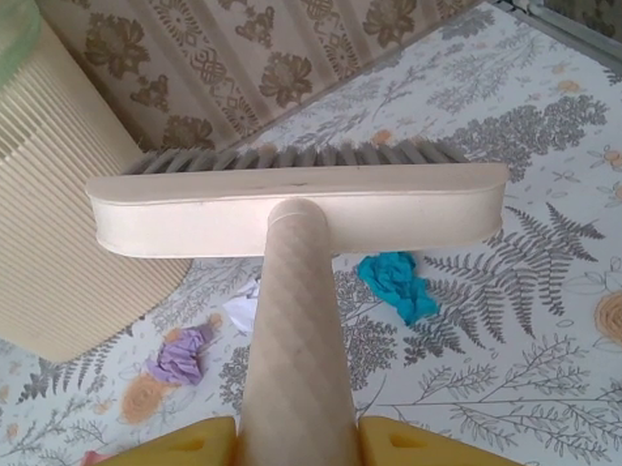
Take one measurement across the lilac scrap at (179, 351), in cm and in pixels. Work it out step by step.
Real size ≈ 4.6 cm
Opposite edges: (171, 382), (186, 328)
Size in pixels = √((186 - 171)² + (382 - 328)²) = 56 px
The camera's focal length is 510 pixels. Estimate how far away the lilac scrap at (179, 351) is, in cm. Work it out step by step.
Depth = focal length · real size / size in pixels = 510 · 4.6 / 56 = 41.9 cm
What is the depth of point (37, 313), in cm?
44.6
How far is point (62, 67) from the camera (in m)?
0.412
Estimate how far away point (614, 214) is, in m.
0.342
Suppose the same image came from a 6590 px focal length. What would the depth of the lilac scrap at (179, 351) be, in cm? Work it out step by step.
Depth = focal length · real size / size in pixels = 6590 · 4.6 / 56 = 541.3 cm
